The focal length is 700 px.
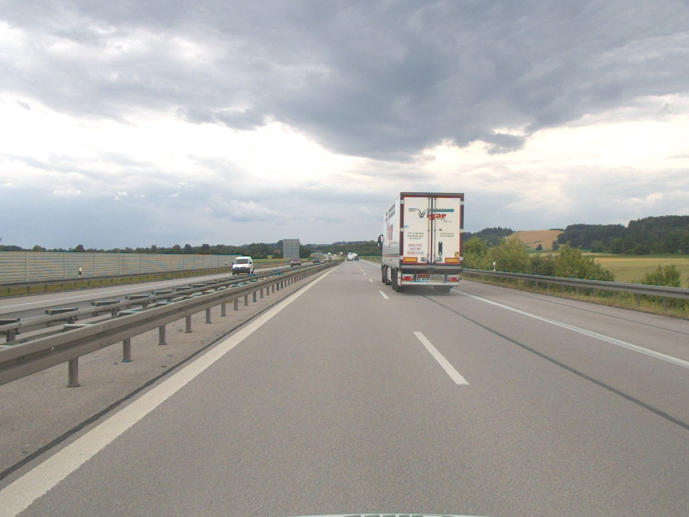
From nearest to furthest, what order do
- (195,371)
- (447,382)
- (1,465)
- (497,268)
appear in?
(1,465), (447,382), (195,371), (497,268)

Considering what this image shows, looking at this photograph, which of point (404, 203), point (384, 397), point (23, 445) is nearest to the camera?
point (23, 445)

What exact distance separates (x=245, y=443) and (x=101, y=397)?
255cm

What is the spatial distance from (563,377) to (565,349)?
284 cm

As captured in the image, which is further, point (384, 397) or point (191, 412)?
point (384, 397)

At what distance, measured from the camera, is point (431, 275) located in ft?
91.0

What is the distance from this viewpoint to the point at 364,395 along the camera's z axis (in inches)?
311

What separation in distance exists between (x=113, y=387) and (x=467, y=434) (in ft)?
14.1

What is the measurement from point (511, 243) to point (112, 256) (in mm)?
29897

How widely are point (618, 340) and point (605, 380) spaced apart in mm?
4298

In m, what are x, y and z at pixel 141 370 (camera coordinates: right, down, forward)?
(-2.67, 1.41, 9.34)

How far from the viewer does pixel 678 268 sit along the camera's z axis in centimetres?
3081

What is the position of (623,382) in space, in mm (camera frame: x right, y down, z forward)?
(3458, 1458, 8621)

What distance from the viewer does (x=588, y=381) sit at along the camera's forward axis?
8.66 metres

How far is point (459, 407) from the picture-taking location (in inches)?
280

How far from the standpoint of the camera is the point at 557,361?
1025 centimetres

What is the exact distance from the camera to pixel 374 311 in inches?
768

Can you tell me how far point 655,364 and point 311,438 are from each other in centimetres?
628

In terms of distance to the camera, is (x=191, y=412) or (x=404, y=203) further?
(x=404, y=203)

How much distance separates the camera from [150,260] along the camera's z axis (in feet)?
208

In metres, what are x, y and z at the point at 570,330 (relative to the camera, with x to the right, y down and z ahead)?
(4.78, 1.45, 14.72)

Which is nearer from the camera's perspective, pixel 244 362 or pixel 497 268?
pixel 244 362

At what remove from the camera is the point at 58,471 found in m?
5.00
